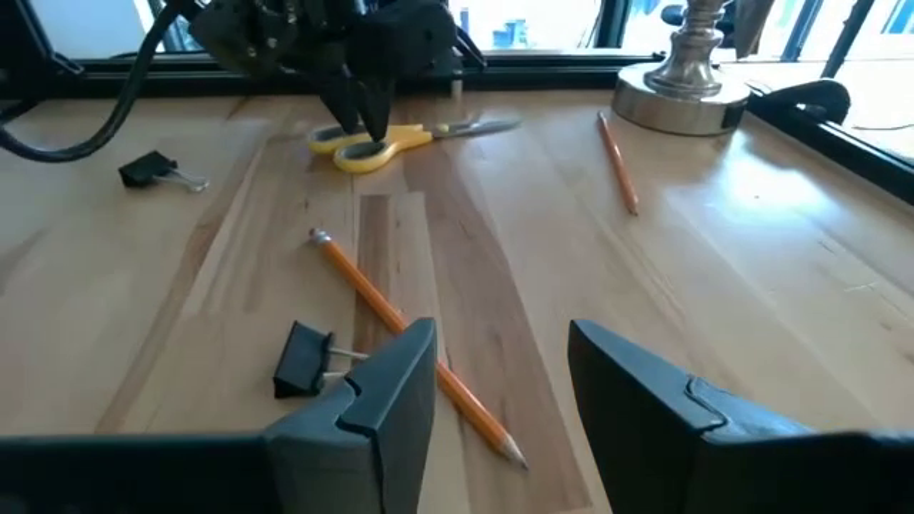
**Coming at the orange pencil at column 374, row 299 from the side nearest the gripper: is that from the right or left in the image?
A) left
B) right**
B

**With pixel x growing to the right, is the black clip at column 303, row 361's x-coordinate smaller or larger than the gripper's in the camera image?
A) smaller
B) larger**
A

